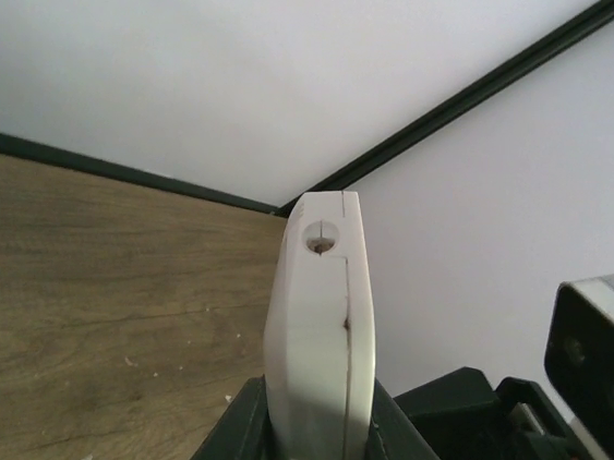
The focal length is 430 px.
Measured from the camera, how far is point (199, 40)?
16.76 inches

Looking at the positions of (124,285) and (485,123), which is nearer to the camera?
(124,285)

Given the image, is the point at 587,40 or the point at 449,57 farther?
the point at 587,40

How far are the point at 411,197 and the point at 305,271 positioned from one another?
2.396ft

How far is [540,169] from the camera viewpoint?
2.239ft

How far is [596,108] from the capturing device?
2.146ft

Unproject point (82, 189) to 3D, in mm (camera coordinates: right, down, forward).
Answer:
(-236, -43, 449)

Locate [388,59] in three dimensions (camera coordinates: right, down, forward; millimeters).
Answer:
(109, -227, 575)

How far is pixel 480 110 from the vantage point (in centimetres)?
73.8

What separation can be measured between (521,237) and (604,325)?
24.58 inches

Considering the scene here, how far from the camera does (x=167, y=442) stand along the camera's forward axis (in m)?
0.378

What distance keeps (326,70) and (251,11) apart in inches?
5.89

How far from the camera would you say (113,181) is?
49.3 cm

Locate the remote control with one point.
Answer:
(321, 341)

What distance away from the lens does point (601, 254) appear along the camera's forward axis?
628 millimetres

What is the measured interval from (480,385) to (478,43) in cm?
59.0

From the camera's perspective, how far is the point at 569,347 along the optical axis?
0.440 ft

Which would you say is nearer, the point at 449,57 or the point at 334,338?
the point at 334,338
